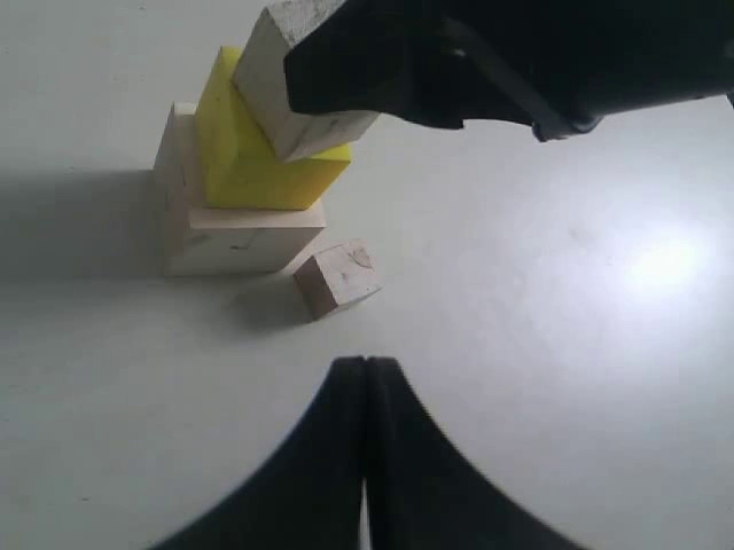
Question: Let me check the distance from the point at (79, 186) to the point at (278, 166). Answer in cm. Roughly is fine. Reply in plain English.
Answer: Straight-line distance, the point at (79, 186) to the point at (278, 166): 16 centimeters.

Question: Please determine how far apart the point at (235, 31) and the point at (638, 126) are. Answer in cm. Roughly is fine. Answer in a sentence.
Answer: distance from the point at (235, 31) to the point at (638, 126) is roughly 49 centimeters

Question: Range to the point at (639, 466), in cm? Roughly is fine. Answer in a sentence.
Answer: The range from the camera to the point at (639, 466) is 49 centimeters.

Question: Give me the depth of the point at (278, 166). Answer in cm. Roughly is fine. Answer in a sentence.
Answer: Along the camera's viewing axis, the point at (278, 166) is 28 centimeters out.

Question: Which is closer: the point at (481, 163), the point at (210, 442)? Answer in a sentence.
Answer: Of the point at (210, 442) and the point at (481, 163), the one nearer the lens is the point at (210, 442).

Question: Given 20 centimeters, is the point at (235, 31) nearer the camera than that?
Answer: no

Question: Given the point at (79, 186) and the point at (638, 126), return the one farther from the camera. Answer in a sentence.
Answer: Comparing the point at (638, 126) and the point at (79, 186), the more distant object is the point at (638, 126).

